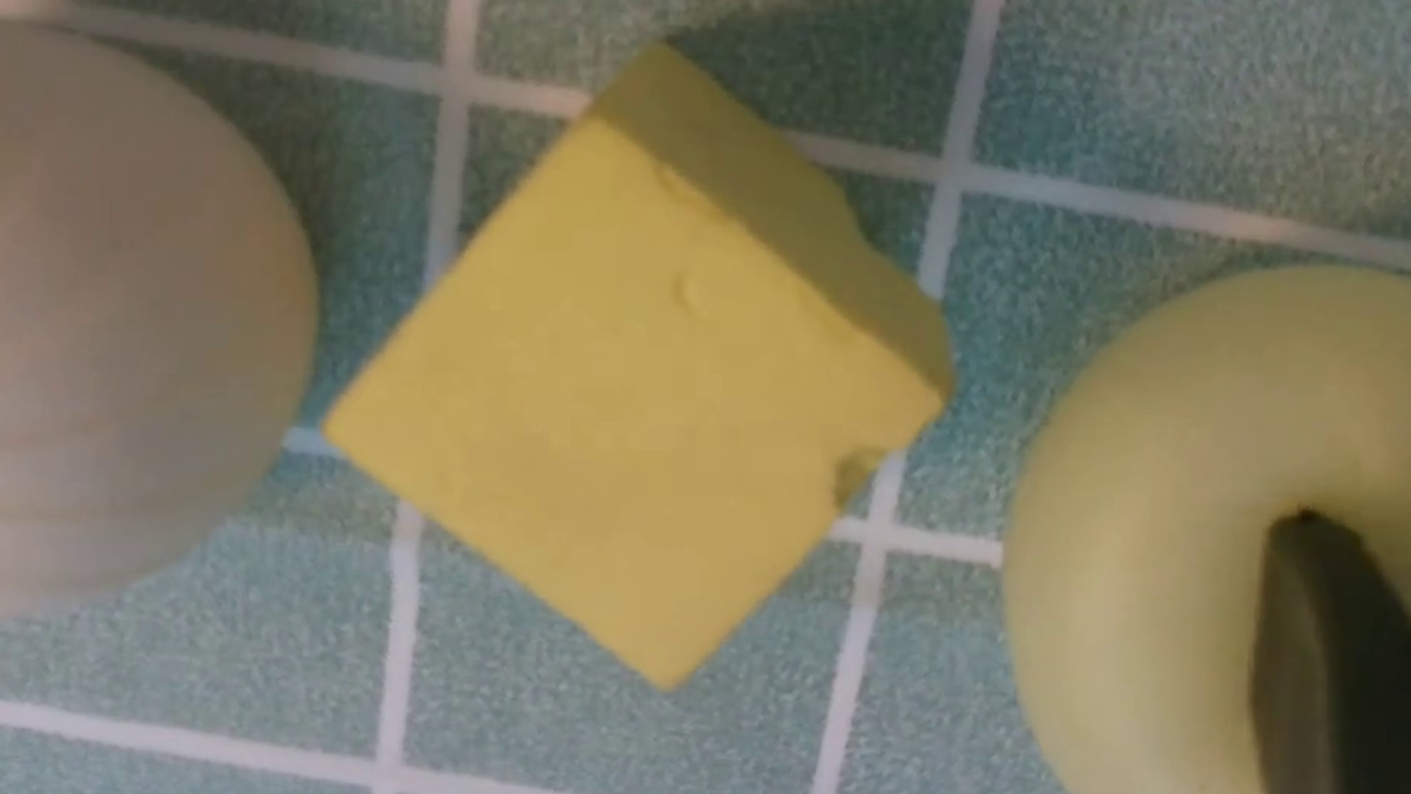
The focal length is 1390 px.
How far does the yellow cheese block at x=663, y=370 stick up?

I'd say 3.5 centimetres.

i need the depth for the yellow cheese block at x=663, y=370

10.4 centimetres.

